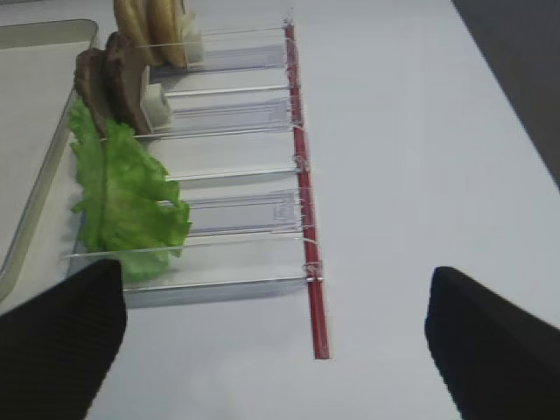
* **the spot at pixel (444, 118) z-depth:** 40.6 cm
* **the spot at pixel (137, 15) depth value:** 40.9 cm
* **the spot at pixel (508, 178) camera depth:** 35.7 cm
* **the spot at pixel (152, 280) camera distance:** 32.3 cm
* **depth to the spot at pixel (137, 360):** 28.8 cm
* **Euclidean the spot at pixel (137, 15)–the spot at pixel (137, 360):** 31.0 cm
